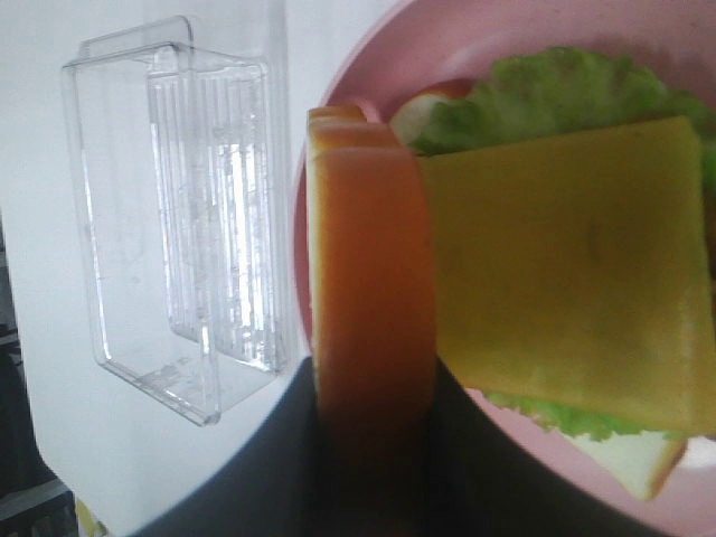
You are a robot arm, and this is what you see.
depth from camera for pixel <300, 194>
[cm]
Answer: The depth is 23.1 cm.
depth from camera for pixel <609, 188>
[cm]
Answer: The depth is 14.5 cm.
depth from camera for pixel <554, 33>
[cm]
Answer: The depth is 17.6 cm.
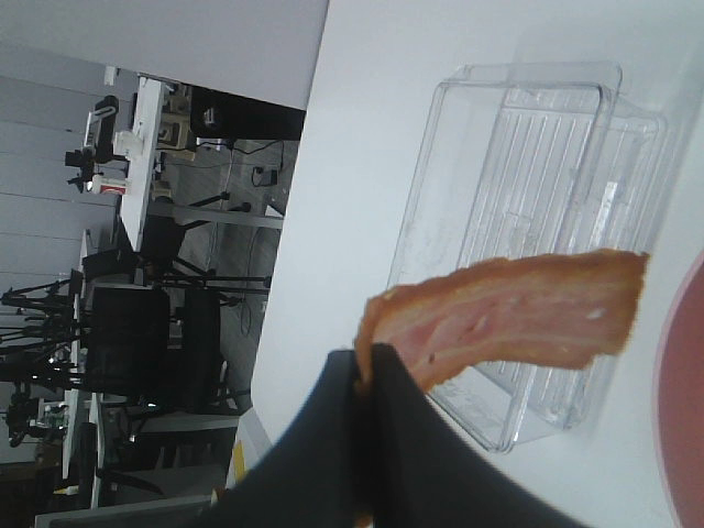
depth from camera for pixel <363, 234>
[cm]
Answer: The depth is 52.3 cm.
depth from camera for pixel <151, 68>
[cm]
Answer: The depth is 63.3 cm.
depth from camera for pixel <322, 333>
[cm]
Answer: The depth is 57.9 cm.
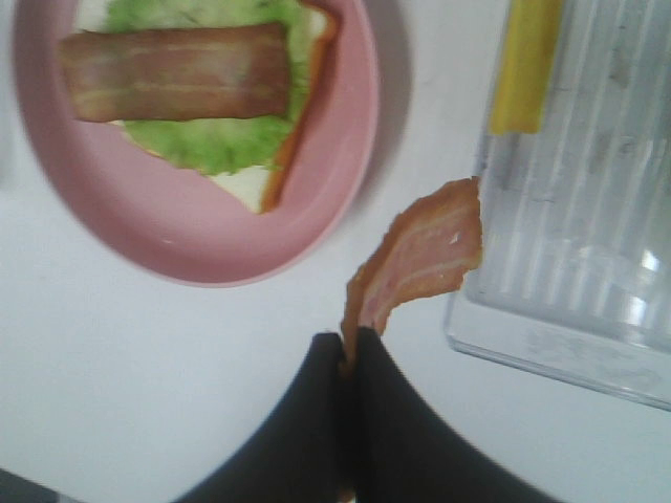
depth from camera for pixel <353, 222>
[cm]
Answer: The depth is 29.0 cm.
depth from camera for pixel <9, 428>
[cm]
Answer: The depth is 39.5 cm.
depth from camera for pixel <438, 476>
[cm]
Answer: The depth is 6.5 cm.
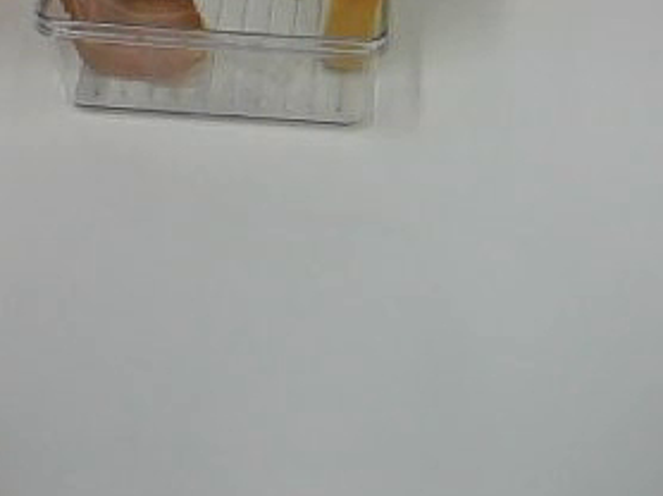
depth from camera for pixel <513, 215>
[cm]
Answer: The depth is 44.8 cm.
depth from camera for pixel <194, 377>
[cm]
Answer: The depth is 40.1 cm.
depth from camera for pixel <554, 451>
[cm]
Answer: The depth is 38.9 cm.
